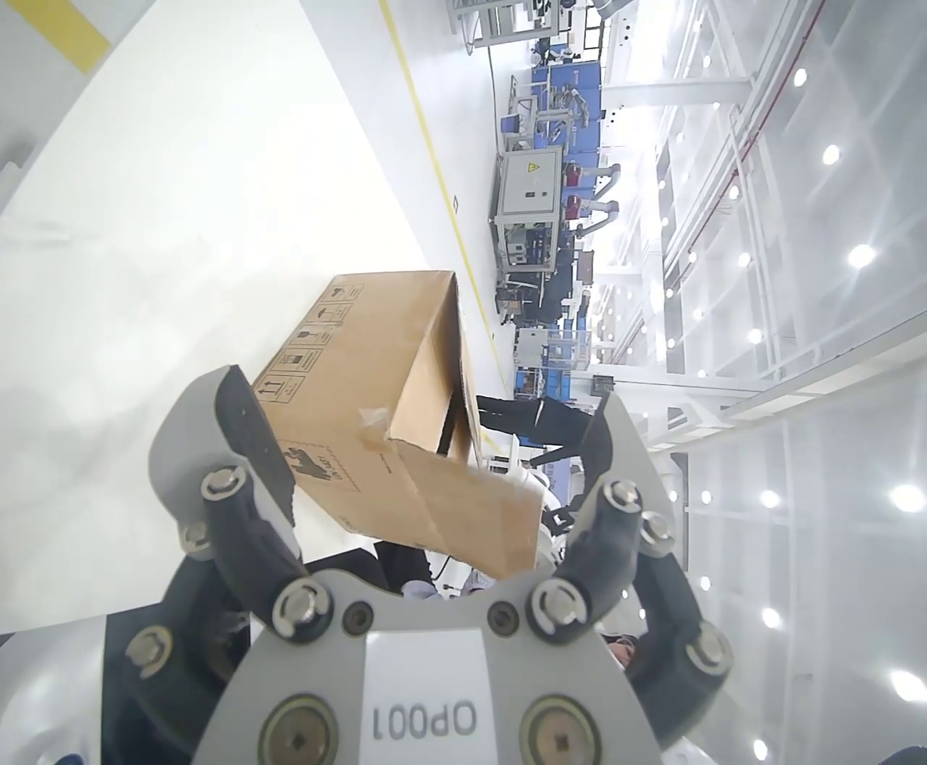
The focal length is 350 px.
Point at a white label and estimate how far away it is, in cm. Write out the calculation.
Location: (426, 684)
Edges: (363, 696), (491, 696)
Size in the image = 491 - 363 = 128 px
True size ≈ 2.0 cm
Depth = focal length × true size / size in the image = 350 × 2.0 / 128 = 5.5 cm
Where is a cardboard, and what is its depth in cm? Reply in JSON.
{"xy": [365, 397], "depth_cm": 29.9}
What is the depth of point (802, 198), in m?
4.311
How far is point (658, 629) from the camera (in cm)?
6.8
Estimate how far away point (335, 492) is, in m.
0.388
